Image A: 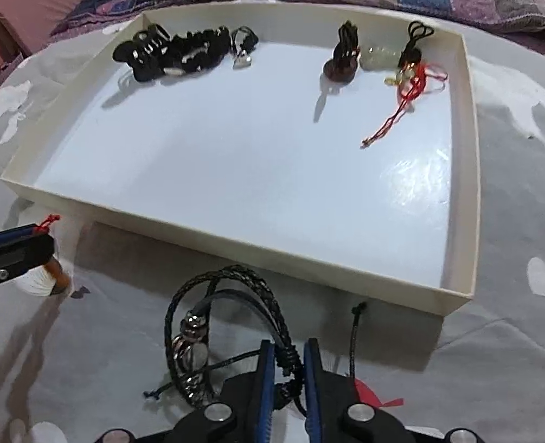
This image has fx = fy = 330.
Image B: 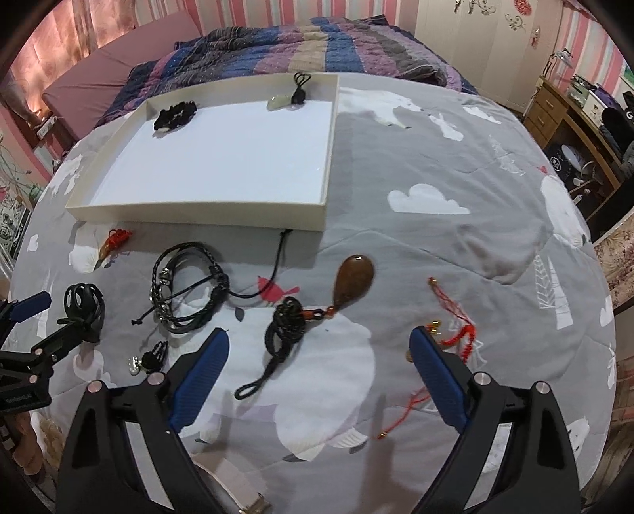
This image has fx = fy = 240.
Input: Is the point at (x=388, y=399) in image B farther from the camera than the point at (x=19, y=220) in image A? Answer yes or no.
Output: No.
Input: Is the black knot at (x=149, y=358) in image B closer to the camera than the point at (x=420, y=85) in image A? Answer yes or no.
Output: Yes.
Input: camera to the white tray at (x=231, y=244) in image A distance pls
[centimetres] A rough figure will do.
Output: 15
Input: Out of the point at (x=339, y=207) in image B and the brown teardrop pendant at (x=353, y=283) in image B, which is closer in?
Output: brown teardrop pendant at (x=353, y=283) in image B
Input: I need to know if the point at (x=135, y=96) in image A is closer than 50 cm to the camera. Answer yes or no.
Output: Yes.
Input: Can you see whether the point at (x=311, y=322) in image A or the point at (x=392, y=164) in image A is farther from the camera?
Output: point at (x=392, y=164) in image A
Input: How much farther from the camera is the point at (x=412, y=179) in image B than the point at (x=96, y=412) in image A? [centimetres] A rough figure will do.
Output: 7
